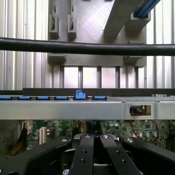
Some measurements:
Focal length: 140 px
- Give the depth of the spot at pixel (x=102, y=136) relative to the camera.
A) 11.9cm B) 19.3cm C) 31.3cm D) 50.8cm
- A
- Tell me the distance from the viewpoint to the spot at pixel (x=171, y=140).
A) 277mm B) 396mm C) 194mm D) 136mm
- A
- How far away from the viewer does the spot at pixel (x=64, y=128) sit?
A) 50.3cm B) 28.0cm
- B
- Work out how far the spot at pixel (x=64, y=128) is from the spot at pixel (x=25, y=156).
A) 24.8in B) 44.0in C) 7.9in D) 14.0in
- C
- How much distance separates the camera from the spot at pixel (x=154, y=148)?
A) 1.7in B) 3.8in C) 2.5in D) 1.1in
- B
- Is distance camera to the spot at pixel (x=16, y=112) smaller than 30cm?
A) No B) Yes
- B
